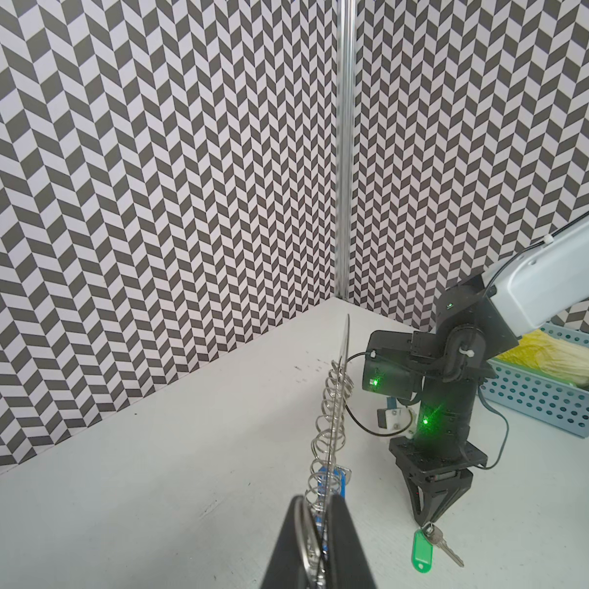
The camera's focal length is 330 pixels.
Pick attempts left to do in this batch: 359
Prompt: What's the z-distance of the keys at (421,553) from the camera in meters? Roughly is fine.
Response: 0.39 meters

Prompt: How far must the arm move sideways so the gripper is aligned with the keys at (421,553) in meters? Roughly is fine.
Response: 0.14 meters right

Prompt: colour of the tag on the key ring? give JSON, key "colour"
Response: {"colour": "green"}

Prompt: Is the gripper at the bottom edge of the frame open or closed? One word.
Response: Closed

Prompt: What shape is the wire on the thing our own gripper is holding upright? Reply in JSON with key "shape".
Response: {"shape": "spiral"}

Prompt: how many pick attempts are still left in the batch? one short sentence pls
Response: There are 359 pick attempts left.

